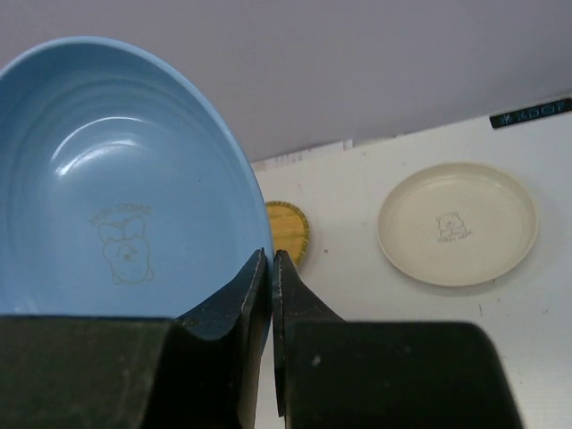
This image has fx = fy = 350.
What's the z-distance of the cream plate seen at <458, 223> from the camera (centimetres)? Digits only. 48.1
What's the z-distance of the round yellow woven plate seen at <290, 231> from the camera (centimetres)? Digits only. 59.5
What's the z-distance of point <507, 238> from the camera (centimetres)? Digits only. 44.1
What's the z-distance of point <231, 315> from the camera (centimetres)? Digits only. 7.8
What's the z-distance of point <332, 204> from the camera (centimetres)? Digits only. 60.6
